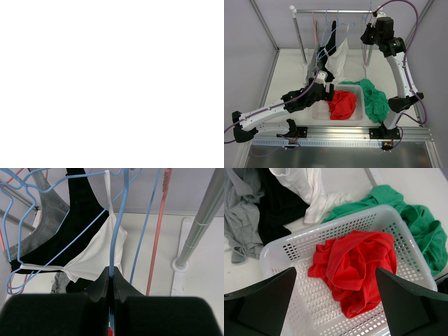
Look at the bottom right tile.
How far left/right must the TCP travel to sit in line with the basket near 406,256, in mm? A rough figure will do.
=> right by 185
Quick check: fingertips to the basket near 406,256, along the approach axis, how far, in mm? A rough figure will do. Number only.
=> 144
